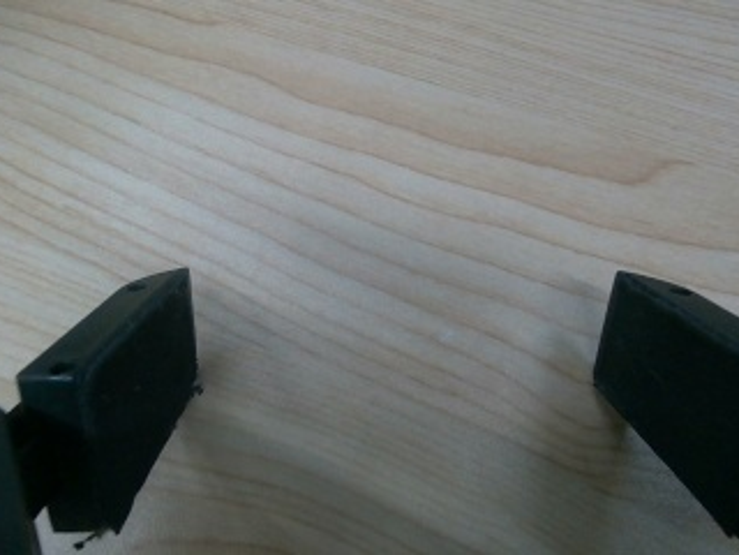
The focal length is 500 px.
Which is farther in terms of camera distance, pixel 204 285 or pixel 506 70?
pixel 506 70

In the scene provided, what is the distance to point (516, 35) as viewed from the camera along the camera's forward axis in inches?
6.03

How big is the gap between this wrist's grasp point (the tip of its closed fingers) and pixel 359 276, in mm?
9

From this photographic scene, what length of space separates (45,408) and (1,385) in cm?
5.6

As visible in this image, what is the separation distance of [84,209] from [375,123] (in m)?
0.077

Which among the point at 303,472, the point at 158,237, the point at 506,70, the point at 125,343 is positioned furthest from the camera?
the point at 506,70

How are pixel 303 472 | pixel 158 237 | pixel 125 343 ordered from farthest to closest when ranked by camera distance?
pixel 158 237, pixel 303 472, pixel 125 343

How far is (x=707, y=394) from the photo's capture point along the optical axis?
7.0 centimetres

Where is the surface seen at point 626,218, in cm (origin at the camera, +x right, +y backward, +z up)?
(6.2, -12.5, 1.4)

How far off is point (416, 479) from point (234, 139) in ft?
0.308

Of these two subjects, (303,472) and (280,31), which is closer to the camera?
(303,472)

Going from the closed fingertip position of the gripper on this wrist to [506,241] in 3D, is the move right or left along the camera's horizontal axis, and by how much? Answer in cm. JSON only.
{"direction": "right", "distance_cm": 2.9}

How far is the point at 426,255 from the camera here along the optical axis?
0.118 metres

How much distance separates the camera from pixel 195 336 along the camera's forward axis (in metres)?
0.103

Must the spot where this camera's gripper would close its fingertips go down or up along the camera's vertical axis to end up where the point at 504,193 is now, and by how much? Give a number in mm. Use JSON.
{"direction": "up", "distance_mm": 27}

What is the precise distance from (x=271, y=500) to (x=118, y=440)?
37mm

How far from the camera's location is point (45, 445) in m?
0.059

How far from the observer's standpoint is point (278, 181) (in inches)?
4.95

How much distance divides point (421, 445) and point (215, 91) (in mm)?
108

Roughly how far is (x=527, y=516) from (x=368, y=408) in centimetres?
3.5

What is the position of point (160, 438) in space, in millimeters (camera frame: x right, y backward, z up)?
(-33, -76, -25)

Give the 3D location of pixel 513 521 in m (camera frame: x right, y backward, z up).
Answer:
(0.026, -0.093, -0.045)

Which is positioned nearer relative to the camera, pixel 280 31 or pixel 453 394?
pixel 453 394

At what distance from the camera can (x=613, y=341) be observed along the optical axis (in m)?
0.088

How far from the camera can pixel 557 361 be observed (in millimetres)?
107

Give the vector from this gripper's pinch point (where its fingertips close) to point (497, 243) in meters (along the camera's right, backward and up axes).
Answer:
(0.027, -0.007, 0.014)

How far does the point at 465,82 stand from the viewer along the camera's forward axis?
144 mm
